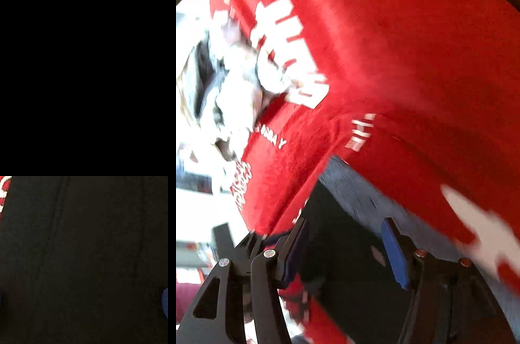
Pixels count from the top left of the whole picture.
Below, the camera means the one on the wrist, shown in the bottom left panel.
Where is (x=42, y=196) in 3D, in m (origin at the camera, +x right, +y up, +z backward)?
(-0.029, 0.043, -0.126)

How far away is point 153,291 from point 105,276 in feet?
0.103

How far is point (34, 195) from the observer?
0.127 m

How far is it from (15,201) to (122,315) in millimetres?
103

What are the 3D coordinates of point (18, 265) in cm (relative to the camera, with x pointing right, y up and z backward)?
(-4.2, -0.4, -12.1)

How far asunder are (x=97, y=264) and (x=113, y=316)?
3.3 centimetres

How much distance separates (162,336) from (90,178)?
0.115 m

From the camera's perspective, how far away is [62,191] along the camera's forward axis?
0.412ft

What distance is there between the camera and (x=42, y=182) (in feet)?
0.420

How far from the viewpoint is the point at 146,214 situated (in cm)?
12.2

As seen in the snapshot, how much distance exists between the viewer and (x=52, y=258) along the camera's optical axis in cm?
12.0

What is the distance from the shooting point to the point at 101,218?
0.397ft

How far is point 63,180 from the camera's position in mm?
127

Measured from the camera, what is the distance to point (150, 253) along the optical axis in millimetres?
118
